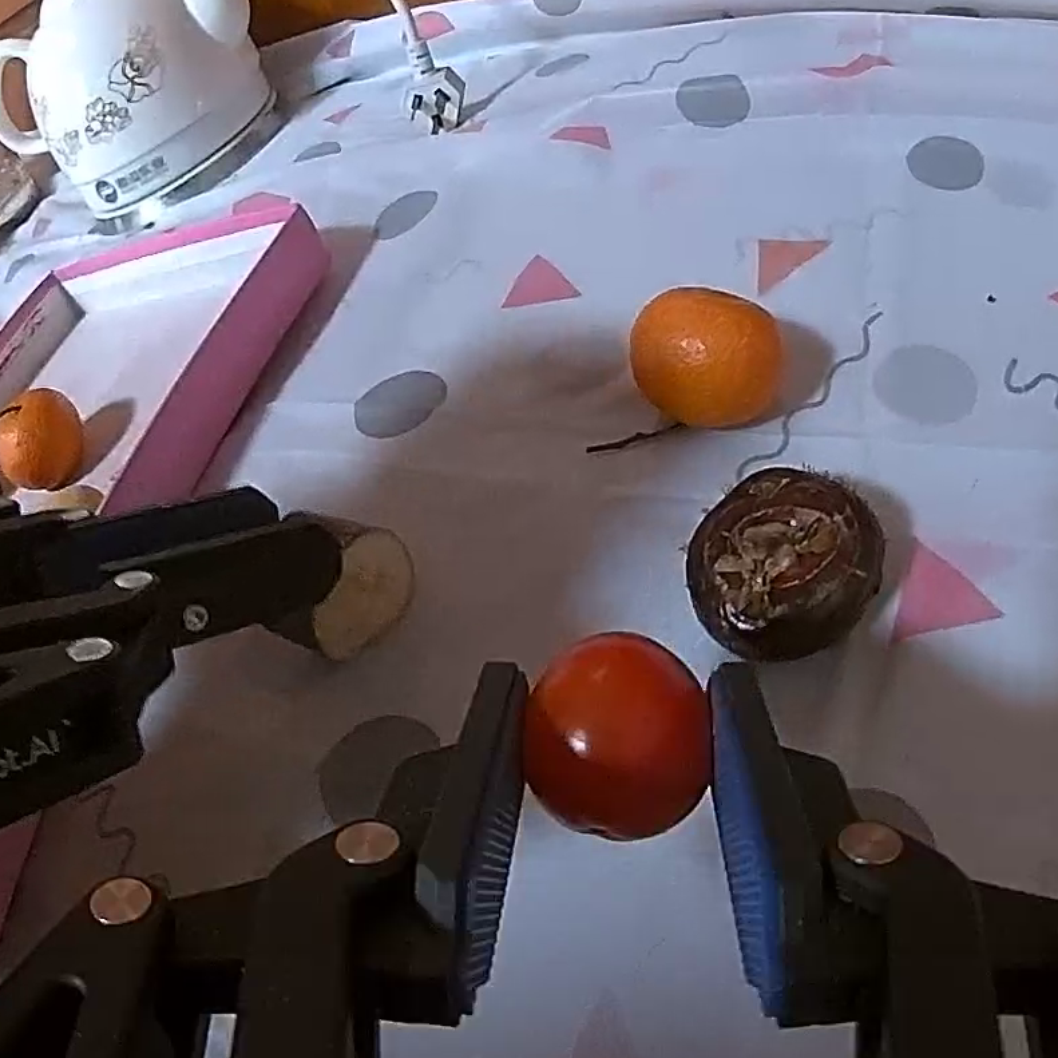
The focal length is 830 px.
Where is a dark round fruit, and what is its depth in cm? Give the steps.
Pixel: (784, 561)
Edge pixels: (713, 637), (856, 494)
Apparent size = √((856 − 713)² + (637 − 494)²) = 202 px
Actual size ≈ 4.3 cm
Depth = focal length × actual size ÷ apparent size = 830 × 4.3 ÷ 202 = 17.7 cm
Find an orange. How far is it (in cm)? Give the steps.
Pixel: (702, 349)
Edge pixels: (629, 349), (781, 366)
Apparent size = √((781 − 629)² + (366 − 349)²) = 153 px
Actual size ≈ 3.9 cm
Depth = focal length × actual size ÷ apparent size = 830 × 3.9 ÷ 153 = 21.2 cm
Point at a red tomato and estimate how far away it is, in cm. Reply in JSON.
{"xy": [614, 730], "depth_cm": 10.7}
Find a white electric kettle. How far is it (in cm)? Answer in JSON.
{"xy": [146, 78], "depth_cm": 37.5}
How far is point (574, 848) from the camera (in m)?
0.152
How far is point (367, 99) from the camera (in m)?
0.449
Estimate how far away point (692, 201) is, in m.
0.293
